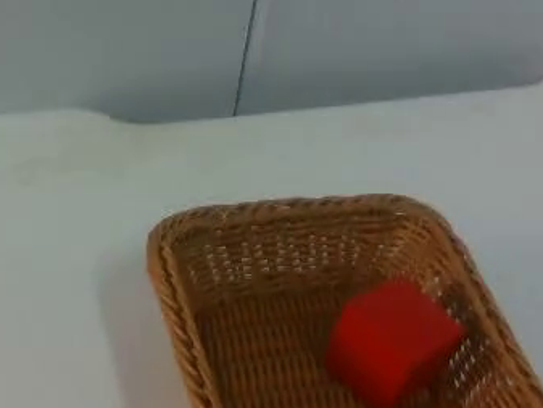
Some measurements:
The true width of the cube seen at (395, 339) is 6.8 centimeters.
The cube seen at (395, 339) sits 54.1 centimeters from the camera.
